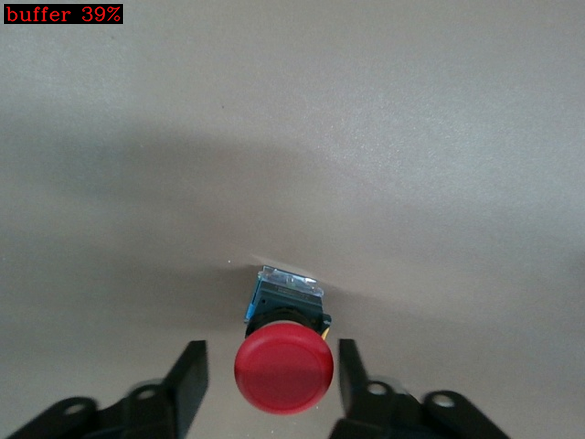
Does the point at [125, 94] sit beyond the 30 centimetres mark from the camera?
No.
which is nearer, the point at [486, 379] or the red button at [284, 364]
The red button at [284, 364].
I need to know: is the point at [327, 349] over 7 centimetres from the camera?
Yes.
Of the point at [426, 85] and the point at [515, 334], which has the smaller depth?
The point at [426, 85].
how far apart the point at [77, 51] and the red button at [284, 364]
17.9 centimetres.
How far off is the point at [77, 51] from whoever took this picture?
17.6 centimetres.
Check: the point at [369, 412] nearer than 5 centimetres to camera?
No.
